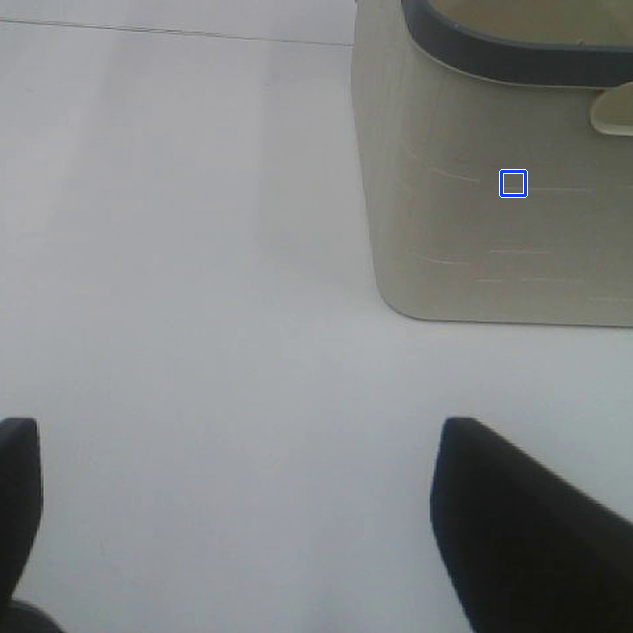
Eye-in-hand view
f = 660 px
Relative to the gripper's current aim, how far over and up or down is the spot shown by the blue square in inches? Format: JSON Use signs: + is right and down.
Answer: {"right_in": 5.8, "down_in": -0.1}
